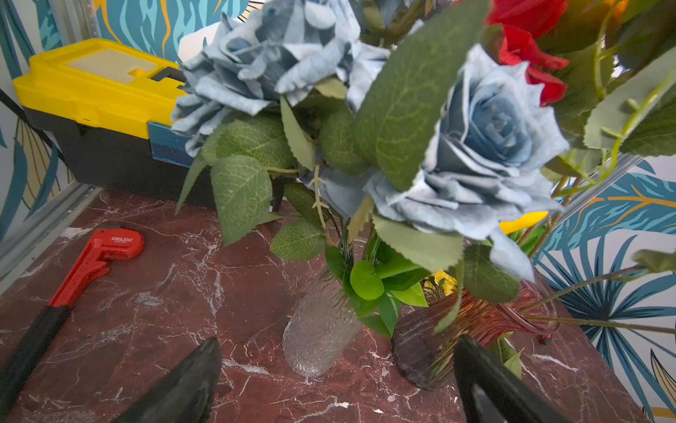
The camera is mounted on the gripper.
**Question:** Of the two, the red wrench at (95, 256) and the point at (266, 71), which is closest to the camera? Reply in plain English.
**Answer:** Out of the red wrench at (95, 256) and the point at (266, 71), closest to the camera is the point at (266, 71).

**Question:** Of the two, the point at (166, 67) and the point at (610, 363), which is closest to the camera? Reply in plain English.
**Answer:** Out of the point at (166, 67) and the point at (610, 363), closest to the camera is the point at (166, 67).

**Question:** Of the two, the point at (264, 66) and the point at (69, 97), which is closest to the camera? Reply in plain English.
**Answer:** Out of the point at (264, 66) and the point at (69, 97), closest to the camera is the point at (264, 66).

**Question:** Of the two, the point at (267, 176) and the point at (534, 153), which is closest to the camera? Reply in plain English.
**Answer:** Out of the point at (267, 176) and the point at (534, 153), closest to the camera is the point at (534, 153).

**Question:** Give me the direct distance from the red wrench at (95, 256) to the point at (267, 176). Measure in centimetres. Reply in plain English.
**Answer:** The distance from the red wrench at (95, 256) to the point at (267, 176) is 35.8cm.

